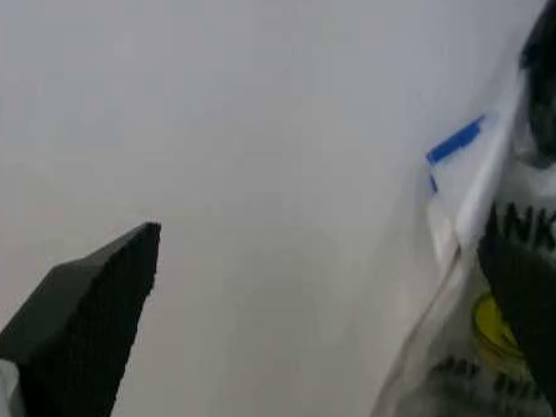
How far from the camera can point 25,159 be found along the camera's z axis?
0.508 meters

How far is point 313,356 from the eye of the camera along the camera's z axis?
1.651 ft

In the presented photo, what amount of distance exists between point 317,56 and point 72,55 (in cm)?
29.0

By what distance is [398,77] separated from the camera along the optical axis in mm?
456

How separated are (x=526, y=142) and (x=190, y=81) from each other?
371 millimetres

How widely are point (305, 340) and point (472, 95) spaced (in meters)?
0.288

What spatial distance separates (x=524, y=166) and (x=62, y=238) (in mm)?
548

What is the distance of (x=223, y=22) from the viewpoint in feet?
1.533

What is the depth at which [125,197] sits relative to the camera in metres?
0.502

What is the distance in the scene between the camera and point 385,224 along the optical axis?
1.562 feet

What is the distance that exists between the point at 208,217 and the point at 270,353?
151 millimetres

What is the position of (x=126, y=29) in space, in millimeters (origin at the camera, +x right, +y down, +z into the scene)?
(-175, -156, 478)

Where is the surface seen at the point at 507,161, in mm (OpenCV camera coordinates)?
(241, -37, 426)

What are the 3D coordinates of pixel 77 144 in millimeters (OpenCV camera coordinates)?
(-247, -59, 500)

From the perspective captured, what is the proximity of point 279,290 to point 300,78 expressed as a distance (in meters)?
0.191

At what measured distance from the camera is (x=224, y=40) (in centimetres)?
46.9

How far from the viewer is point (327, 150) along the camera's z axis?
473mm

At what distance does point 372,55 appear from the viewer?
45.6cm
